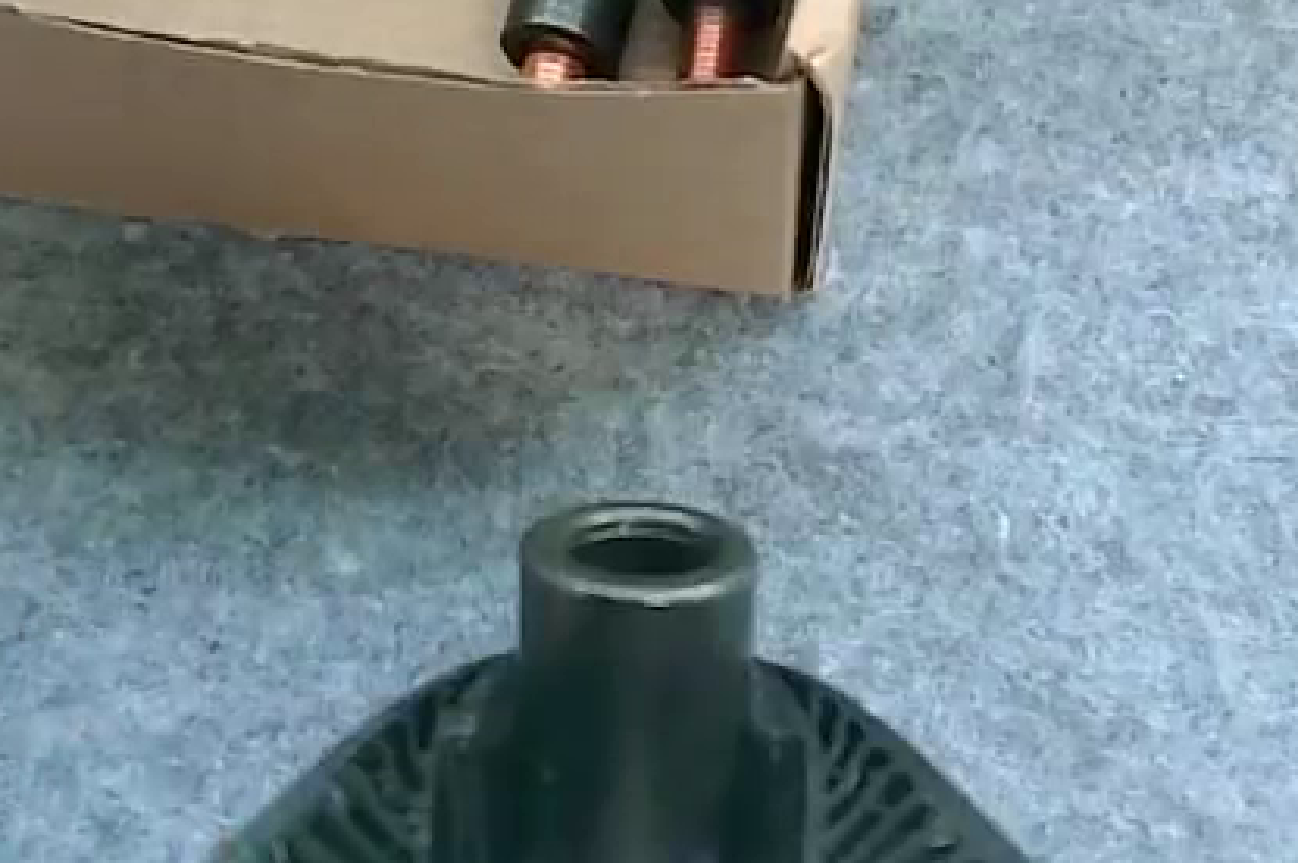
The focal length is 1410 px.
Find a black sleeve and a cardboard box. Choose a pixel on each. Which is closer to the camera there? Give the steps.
Black sleeve: pixel (620, 633), depth ~ 10.9 cm
Cardboard box: pixel (304, 114), depth ~ 16.9 cm
Comparison: 10.9 < 16.9
Closer: black sleeve
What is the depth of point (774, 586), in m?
0.200
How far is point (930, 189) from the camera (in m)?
0.216
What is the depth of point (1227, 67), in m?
0.221
